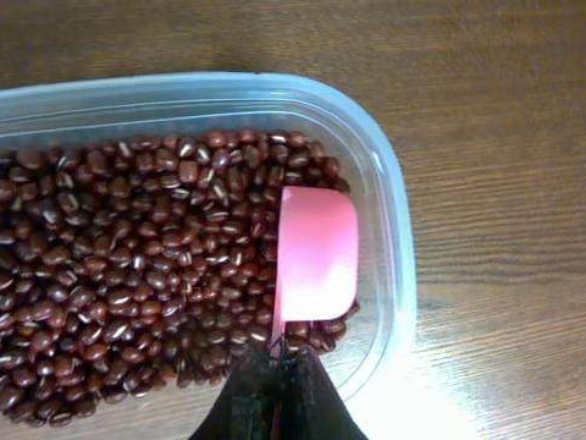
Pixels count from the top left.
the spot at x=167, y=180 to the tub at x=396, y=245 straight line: 11.4 cm
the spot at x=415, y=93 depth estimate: 20.4 cm
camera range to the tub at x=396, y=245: 20.1 cm
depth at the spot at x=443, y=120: 20.8 cm
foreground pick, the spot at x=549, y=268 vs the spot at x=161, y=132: The spot at x=161, y=132
